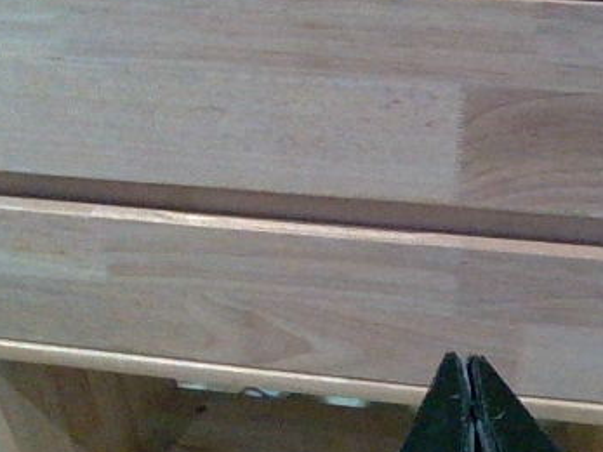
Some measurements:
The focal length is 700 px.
Pixel (92, 190): less than 100 centimetres from camera? Format: JSON
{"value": true}

What's the distance from my viewpoint to pixel (454, 87) (centimetres)? A rough figure will do. Format: JSON
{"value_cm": 39}

Measure the straight-line distance from pixel (92, 190) to pixel (200, 412). Give it in centimetres. A rough figure will do. Format: JSON
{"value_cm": 57}

From this vantage point, how far off is pixel (475, 223) (centimetres)? A rough figure will do. Format: JSON
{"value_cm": 44}

Need to know the nearer one: pixel (541, 129) or pixel (477, 332). Format: JSON
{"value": "pixel (541, 129)"}

how far between pixel (454, 87) and pixel (475, 223)
Give it in centimetres. A rough figure will do. Format: JSON
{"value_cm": 10}

Pixel (200, 412) closer than 40 centimetres to the lens? Format: JSON
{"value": false}

Based on this photo, what's the distance between pixel (532, 292) and pixel (541, 129) (centimetres)? A rough figure will do. Format: JSON
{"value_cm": 12}

